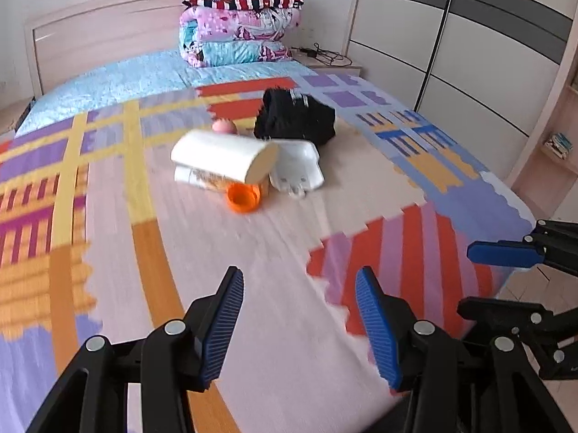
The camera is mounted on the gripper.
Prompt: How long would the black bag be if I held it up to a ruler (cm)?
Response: ~8.8 cm

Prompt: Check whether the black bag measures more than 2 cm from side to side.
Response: Yes

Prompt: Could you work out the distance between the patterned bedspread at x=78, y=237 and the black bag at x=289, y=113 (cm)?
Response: ~24.2 cm

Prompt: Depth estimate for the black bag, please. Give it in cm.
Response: ~27.9 cm

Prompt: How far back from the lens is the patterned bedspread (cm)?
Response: ~19.6 cm

